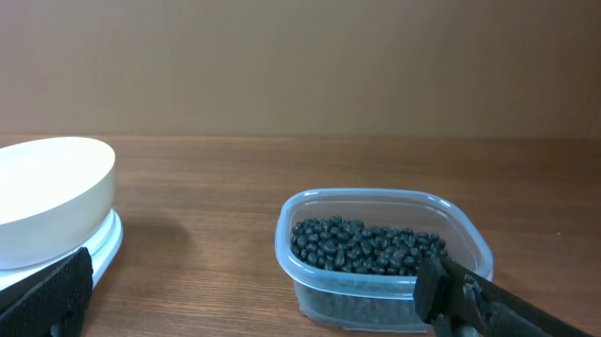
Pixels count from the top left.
Query: The white bowl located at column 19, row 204: how far in front of the fingers, along the direction the hand points? In cm, please. Tell me briefly.
Result: About 23.9 centimeters, forward only.
Query: For the next grasp on the white bowl, shift left or shift right? Tell me briefly.
Result: left
